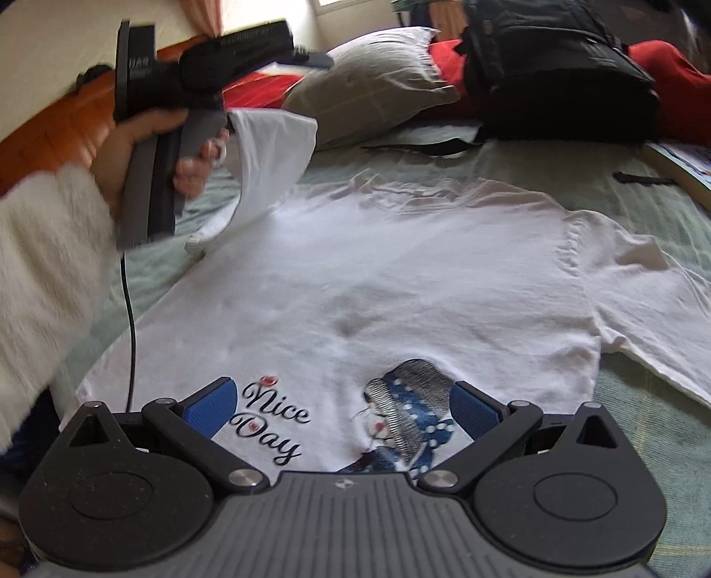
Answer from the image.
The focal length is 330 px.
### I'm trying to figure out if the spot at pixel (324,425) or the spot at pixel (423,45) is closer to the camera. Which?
the spot at pixel (324,425)

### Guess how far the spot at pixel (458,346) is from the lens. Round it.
0.22 m

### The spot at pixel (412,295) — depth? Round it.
0.27 m

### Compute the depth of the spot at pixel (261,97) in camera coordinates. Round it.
0.91 m

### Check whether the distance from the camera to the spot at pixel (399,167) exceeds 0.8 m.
no

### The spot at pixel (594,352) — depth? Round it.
0.17 m

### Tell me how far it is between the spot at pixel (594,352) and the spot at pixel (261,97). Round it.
1.12 m

